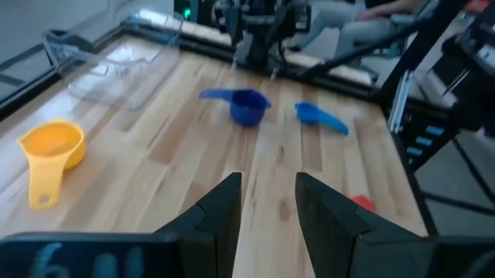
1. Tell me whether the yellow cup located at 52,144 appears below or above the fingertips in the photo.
above
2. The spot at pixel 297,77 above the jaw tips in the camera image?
yes
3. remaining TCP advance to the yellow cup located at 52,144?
roughly 24.9 cm
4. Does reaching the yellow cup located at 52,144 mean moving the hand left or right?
left
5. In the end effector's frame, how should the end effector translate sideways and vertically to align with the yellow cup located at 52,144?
left by 30.6 cm, down by 7.6 cm
